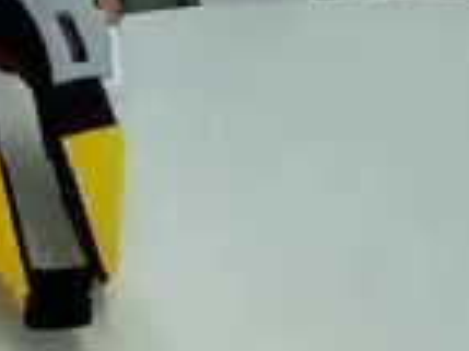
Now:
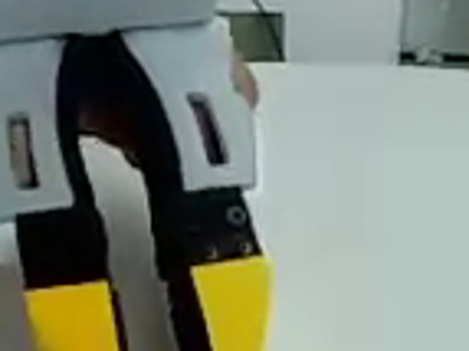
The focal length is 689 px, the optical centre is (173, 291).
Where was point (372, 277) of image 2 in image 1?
[262, 196]
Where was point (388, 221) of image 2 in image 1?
[280, 145]
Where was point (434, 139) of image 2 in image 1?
[330, 65]
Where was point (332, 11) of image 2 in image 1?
out of view
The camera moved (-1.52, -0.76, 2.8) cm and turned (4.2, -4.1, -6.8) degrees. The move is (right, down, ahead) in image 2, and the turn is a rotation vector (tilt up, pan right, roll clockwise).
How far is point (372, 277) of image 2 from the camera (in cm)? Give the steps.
Same point in image 1: (262, 196)
Lens distortion: too large to triangulate
Depth by eye ≈ 25.6 cm
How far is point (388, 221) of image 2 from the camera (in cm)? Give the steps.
Same point in image 1: (280, 145)
Lens distortion: too large to triangulate
Depth by eye ≈ 30.2 cm
